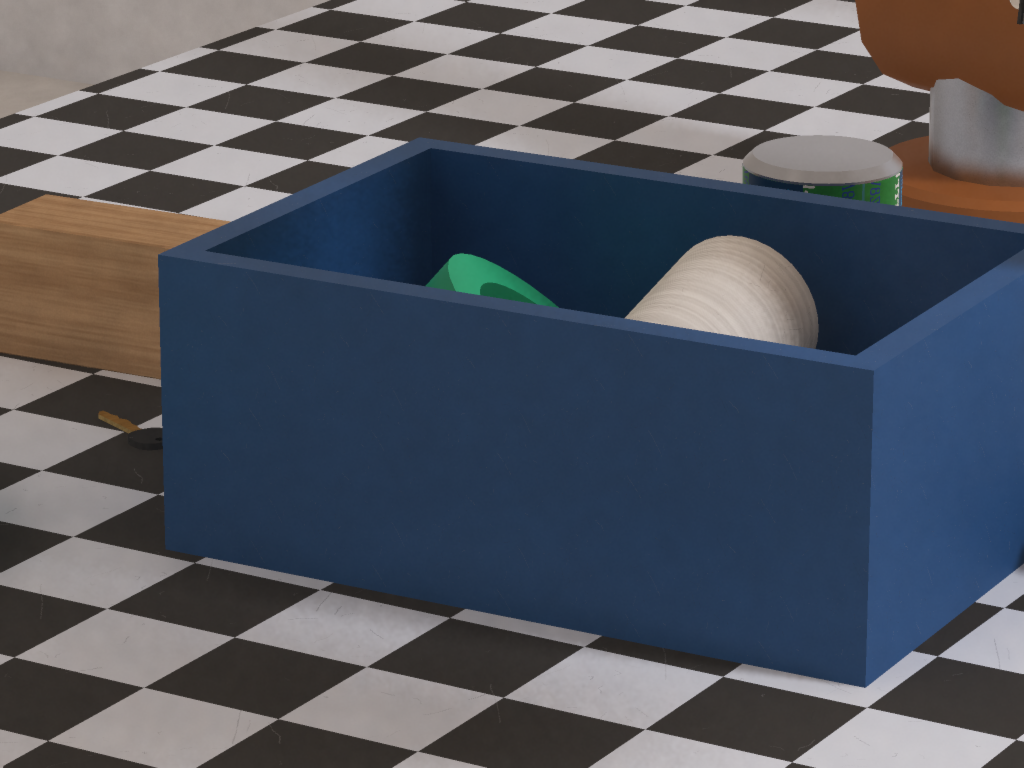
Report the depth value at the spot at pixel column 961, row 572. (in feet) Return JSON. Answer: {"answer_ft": 5.5}
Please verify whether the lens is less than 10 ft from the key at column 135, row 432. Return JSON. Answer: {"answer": true}
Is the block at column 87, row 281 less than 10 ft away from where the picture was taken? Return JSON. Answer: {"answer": true}
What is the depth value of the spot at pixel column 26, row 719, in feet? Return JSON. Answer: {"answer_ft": 5.2}
